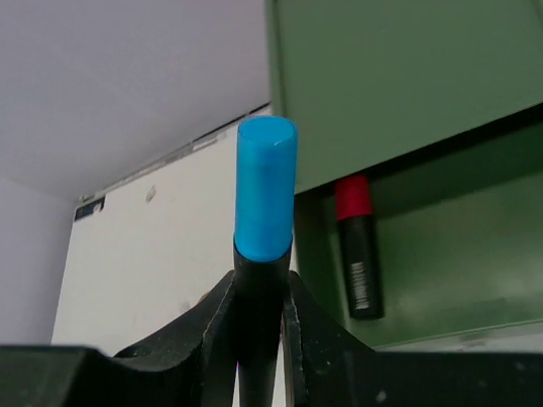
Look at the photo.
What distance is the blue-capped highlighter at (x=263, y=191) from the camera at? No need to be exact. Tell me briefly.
Approximately 10cm.
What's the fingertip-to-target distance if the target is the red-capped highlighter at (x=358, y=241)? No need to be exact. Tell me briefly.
Something like 15cm.
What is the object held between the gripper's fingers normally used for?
It looks like a marker, which is used for writing or drawing.
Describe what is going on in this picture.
A black gripper is holding a black marker with a blue cap upright. Behind it is a green drawer or box with a black marker with a red cap lying inside. A white surface and a plain greyish area are on the left.
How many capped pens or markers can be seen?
Two
